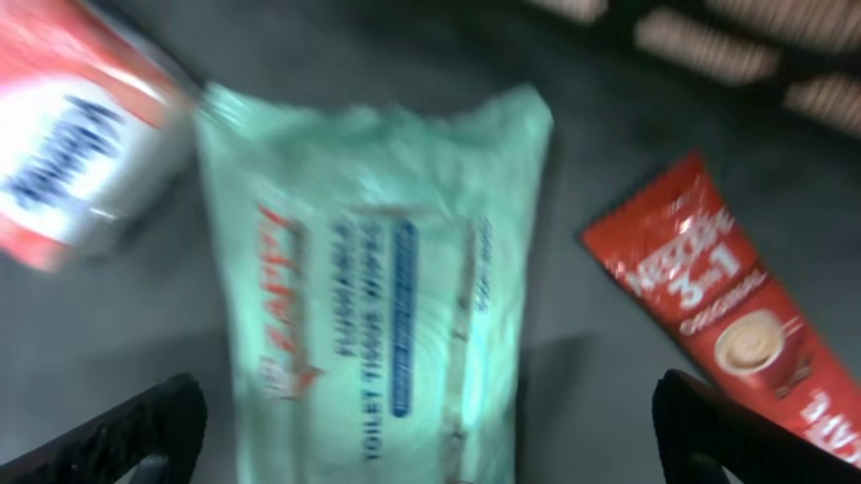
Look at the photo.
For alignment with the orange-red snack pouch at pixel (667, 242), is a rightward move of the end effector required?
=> yep
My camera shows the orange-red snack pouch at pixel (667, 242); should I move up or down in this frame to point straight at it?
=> up
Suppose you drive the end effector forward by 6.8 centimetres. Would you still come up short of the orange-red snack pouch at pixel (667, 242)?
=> nope
